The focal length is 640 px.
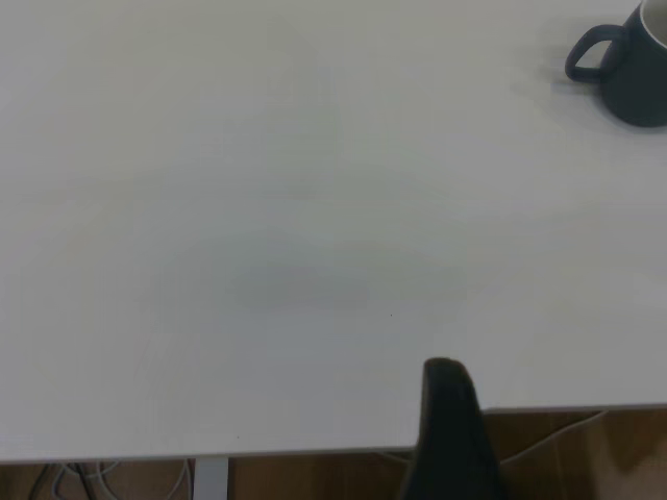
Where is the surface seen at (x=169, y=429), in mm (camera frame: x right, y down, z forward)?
(-119, 120, 446)

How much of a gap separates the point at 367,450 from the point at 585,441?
44.67 inches

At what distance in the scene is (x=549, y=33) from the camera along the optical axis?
608 millimetres

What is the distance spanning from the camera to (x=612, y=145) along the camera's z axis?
0.555m

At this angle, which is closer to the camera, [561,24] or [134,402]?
[134,402]

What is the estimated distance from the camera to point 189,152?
1.785ft

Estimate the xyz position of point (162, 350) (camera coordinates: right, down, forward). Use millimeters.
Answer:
(-131, 68, 470)

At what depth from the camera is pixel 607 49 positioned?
0.556 meters

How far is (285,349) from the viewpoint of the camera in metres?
0.472

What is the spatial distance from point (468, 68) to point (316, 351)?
30.3 centimetres

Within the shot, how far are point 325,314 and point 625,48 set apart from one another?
0.323m

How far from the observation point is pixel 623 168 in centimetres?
54.5

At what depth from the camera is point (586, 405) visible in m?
0.462

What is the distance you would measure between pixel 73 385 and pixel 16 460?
0.059m

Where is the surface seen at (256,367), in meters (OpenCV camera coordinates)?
(-0.061, 0.080, 0.466)

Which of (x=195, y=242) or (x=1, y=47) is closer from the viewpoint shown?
(x=195, y=242)

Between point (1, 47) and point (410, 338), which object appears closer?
point (410, 338)

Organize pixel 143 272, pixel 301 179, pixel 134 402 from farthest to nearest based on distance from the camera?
pixel 301 179 → pixel 143 272 → pixel 134 402

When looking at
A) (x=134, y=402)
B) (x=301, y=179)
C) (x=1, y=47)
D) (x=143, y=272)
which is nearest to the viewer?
(x=134, y=402)

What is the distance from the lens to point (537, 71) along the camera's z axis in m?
0.589

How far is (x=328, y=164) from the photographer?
0.542 m

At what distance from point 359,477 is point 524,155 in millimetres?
1035

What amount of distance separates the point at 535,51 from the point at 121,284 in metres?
0.423
